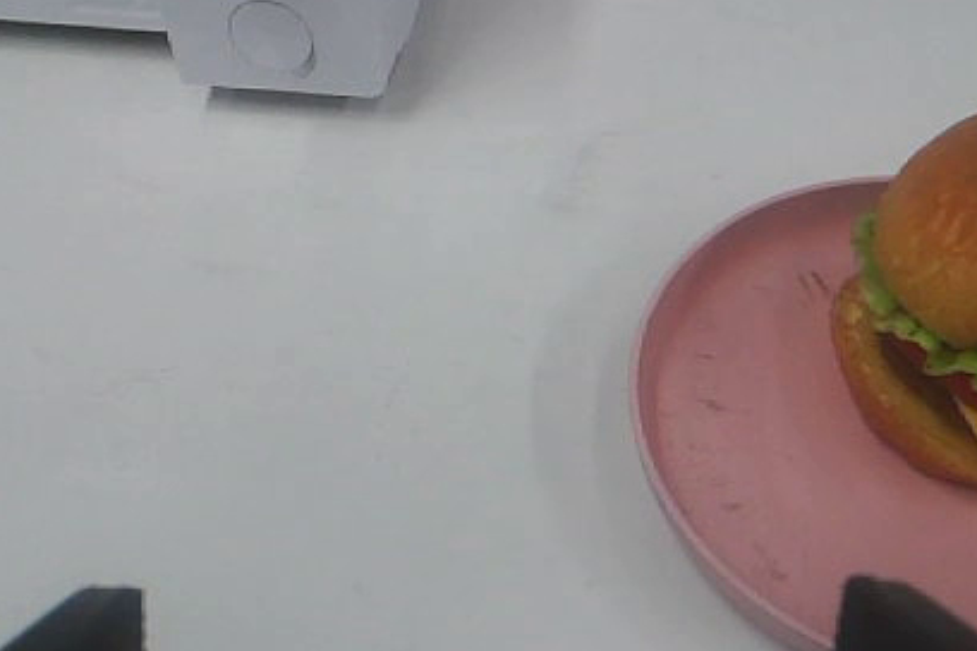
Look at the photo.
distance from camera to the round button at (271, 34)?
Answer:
Looks like 494 millimeters.
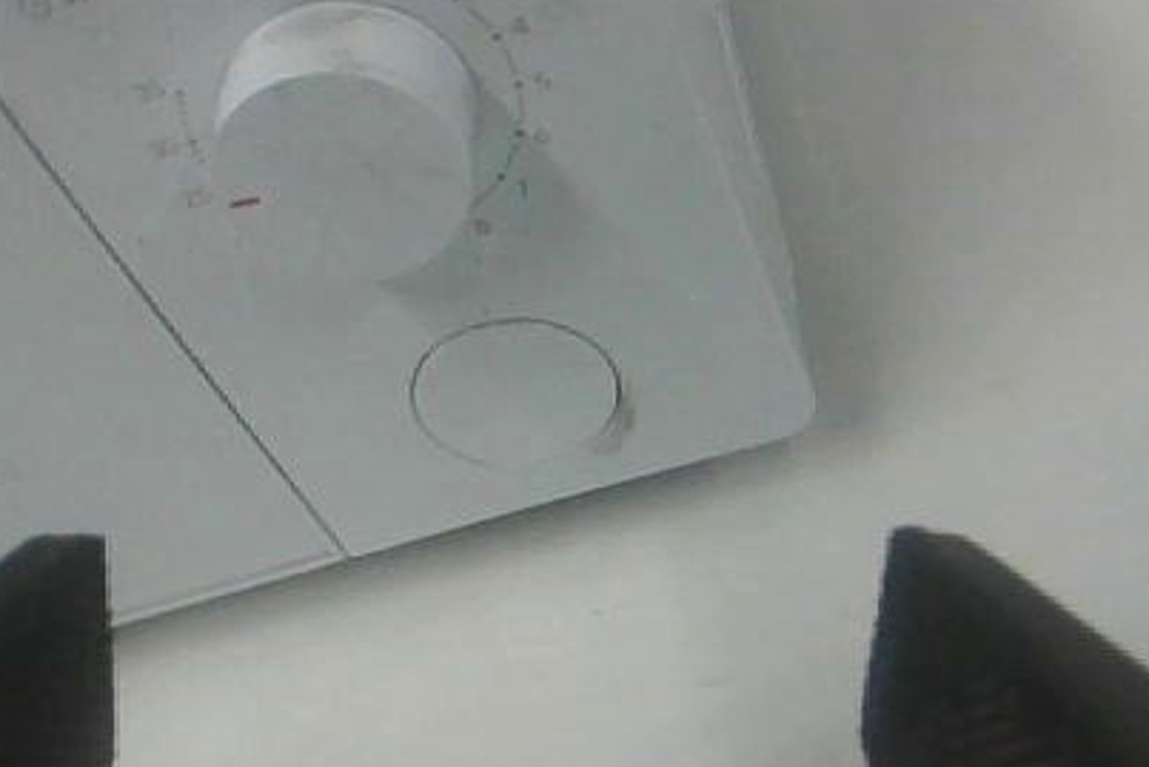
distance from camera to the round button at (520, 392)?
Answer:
Looks like 239 millimeters.
